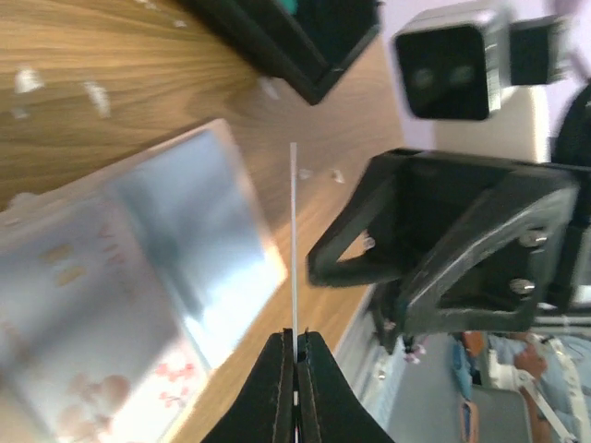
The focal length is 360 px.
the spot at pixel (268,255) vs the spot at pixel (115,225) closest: the spot at pixel (115,225)
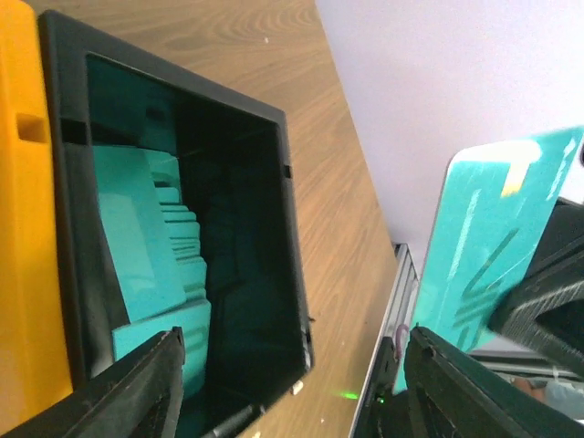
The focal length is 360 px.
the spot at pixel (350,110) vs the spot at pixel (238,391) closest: the spot at pixel (238,391)
